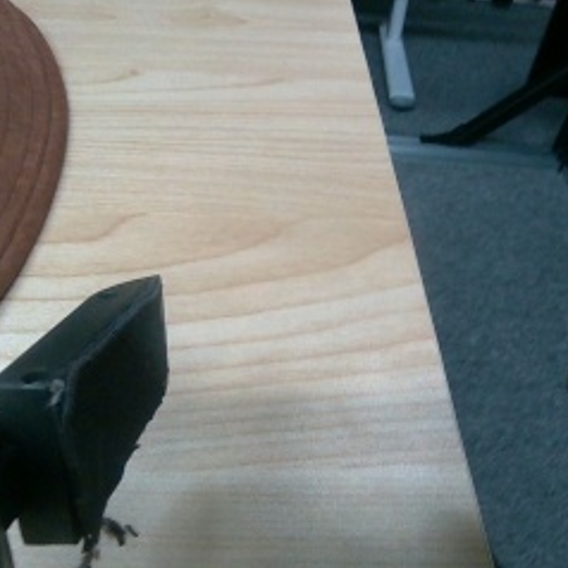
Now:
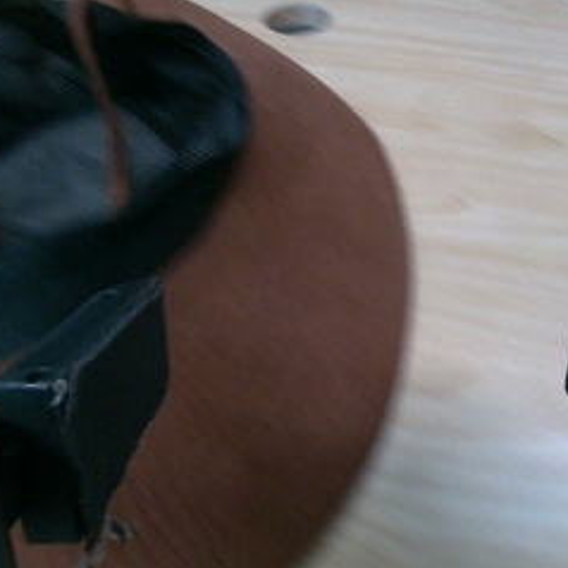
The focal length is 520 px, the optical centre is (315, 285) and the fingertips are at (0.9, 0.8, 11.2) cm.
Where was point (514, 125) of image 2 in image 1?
[196, 10]
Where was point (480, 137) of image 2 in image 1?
[158, 21]
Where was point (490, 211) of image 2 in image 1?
[166, 76]
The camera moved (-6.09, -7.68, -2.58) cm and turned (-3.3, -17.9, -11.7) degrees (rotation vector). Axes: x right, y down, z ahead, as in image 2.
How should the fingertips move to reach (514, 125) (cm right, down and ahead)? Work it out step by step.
In image 1: (196, 10)
Lens distortion: small
With the camera's turn undone = (196, 10) rotated by (3.3, 17.9, 11.7) degrees = (421, -30)
Shift in y = -30 − 125 = -155 px
Pixels from centre = -30 − 285 = -315 px
Depth = (focal length × move down − pixels from centre × move ahead) ÷ shift = (520 × (-7.68) − (-315) × (-2.58)) ÷ (-155) = (-3993.6 − 812.7) ÷ (-155) = -4806.3 ÷ (-155) = 31.0 cm
Right of the camera = (x − centre x) × depth ÷ focal length = (514 − 315) × 31.0 ÷ 520 = 11.9 cm
Down from the camera = (y − centre y) × depth ÷ focal length = (125 − 285) × 31.0 ÷ 520 = -9.5 cm
Offset = (right, down, depth) − fingertips = (11.9, -9.5, 31.0) − (0.9, 0.8, 11.2) = (11.0, -10.3, 19.8) cm
Would the fingertips close on that exact spot? no
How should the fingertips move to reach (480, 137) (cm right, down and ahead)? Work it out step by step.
In image 1: (158, 21)
Lens distortion: small
With the camera's turn undone = (158, 21) rotated by (3.3, 17.9, 11.7) degrees = (381, -20)
Shift in y = -20 − 137 = -157 px
Pixels from centre = -20 − 285 = -305 px
Depth = (focal length × move down − pixels from centre × move ahead) ÷ shift = (520 × (-7.68) − (-305) × (-2.58)) ÷ (-157) = (-3993.6 − 786.9) ÷ (-157) = -4780.5 ÷ (-157) = 30.4 cm
Right of the camera = (x − centre x) × depth ÷ focal length = (480 − 315) × 30.4 ÷ 520 = 9.6 cm
Down from the camera = (y − centre y) × depth ÷ focal length = (137 − 285) × 30.4 ÷ 520 = -8.7 cm
Offset = (right, down, depth) − fingertips = (9.6, -8.7, 30.4) − (0.9, 0.8, 11.2) = (8.7, -9.5, 19.2) cm
Would the fingertips close on that exact spot? no
